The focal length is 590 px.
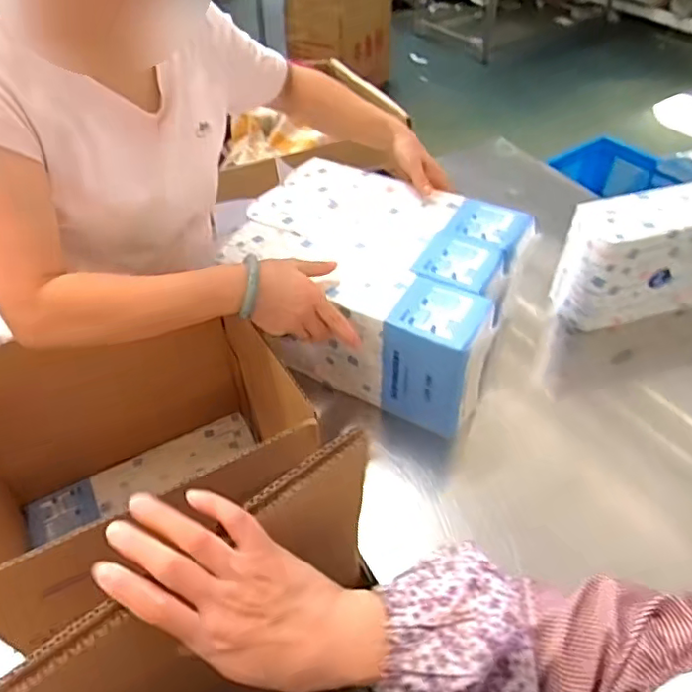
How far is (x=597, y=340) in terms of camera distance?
875 millimetres

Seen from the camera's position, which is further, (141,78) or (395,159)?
(395,159)

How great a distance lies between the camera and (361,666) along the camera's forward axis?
0.347 m

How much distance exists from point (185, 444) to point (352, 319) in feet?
1.298

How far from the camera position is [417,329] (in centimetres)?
62.6

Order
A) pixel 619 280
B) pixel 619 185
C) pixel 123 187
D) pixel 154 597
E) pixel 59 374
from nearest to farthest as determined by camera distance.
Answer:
pixel 154 597
pixel 123 187
pixel 619 280
pixel 59 374
pixel 619 185

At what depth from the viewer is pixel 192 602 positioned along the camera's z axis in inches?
13.48

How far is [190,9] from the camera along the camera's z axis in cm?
55.1

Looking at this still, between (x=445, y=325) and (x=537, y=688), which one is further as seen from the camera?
(x=445, y=325)

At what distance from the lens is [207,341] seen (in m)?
0.921

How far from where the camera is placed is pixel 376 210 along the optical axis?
0.770 metres

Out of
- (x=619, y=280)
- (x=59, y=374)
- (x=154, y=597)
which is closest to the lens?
(x=154, y=597)

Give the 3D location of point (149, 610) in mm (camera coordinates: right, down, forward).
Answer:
(-110, 147, 332)

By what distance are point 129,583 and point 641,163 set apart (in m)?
1.614

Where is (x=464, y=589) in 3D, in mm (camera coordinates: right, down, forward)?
(70, 145, 366)

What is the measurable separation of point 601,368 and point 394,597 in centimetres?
68.7

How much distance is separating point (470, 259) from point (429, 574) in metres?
0.406

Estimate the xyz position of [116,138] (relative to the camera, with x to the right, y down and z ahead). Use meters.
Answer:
(-0.236, -0.213, 0.589)

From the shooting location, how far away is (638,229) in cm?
70.8

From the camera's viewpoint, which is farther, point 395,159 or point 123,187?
point 395,159

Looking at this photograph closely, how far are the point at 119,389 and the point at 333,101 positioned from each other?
1.792 ft

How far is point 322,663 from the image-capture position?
1.141 feet

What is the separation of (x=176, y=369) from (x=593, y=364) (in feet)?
2.122
